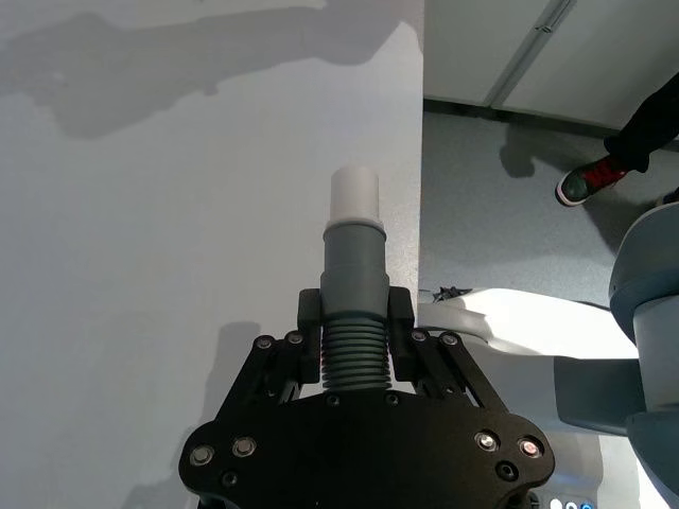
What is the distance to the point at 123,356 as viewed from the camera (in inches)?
9.54

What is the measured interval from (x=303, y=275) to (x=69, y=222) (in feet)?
0.508

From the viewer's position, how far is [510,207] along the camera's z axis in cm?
131.8

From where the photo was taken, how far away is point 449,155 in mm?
1347

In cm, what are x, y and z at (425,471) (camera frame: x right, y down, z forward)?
(2.2, 5.4, 10.4)

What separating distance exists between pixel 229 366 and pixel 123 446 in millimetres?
69

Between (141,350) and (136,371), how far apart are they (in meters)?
0.012

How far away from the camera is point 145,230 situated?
0.275 m

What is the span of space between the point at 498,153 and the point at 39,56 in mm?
1327

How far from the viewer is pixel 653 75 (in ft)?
4.002

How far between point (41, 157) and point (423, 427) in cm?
30.2

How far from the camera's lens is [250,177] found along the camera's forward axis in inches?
11.91

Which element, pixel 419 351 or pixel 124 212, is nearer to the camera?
pixel 419 351

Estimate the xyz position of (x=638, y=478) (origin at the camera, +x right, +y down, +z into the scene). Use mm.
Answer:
(552, 412, 762)

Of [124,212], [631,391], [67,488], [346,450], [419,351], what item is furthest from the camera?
[631,391]

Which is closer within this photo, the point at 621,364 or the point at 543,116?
the point at 621,364

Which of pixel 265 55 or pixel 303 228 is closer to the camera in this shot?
pixel 303 228

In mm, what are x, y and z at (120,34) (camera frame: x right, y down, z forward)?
(-176, -179, 334)

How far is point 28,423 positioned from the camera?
0.720 ft

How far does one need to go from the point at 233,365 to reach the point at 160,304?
5.9cm

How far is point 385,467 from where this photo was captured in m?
0.104

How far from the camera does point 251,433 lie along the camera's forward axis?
11.4cm

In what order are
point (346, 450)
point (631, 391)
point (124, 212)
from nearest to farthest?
1. point (346, 450)
2. point (124, 212)
3. point (631, 391)
